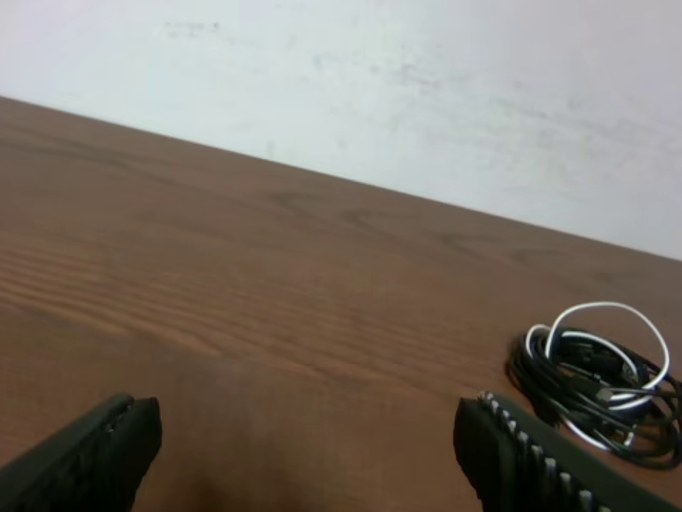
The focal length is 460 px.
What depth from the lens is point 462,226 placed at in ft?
1.93

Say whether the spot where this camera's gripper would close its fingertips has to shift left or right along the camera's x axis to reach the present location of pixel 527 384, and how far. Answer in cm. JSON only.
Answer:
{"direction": "right", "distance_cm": 14.8}

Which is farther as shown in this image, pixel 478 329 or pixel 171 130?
pixel 171 130

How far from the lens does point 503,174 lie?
0.61m

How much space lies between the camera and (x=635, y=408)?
0.35 metres

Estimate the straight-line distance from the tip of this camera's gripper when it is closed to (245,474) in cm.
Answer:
18.1

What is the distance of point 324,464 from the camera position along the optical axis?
26.7cm

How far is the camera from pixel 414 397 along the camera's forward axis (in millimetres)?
329

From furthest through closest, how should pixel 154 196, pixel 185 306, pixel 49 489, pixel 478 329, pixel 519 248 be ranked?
pixel 519 248, pixel 154 196, pixel 478 329, pixel 185 306, pixel 49 489

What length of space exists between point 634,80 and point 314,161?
387 millimetres

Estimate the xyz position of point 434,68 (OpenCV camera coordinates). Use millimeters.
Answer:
(108, -219, 547)

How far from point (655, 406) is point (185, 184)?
478mm

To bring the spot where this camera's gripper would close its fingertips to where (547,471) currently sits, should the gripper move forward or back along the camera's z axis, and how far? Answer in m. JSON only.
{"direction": "back", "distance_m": 0.023}

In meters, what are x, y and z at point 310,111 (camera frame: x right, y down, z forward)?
(-0.039, -0.180, 0.574)

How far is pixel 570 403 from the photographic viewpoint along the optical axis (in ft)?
1.11

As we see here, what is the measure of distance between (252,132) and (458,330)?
35.9 cm

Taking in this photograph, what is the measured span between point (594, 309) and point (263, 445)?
39.3 centimetres

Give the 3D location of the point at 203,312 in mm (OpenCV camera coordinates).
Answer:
(-104, 42, 343)

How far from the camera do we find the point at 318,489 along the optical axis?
253 mm

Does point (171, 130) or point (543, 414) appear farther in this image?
point (171, 130)

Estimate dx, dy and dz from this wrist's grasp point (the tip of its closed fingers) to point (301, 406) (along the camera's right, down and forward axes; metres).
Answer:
(-0.018, 0.063, 0.202)

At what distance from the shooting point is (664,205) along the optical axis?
63.7 centimetres

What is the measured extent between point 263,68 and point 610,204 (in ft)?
1.59

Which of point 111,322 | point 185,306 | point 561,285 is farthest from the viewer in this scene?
point 561,285

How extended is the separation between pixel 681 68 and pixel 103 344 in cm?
66.0

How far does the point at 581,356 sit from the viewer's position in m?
0.39

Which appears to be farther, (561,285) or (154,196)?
(561,285)
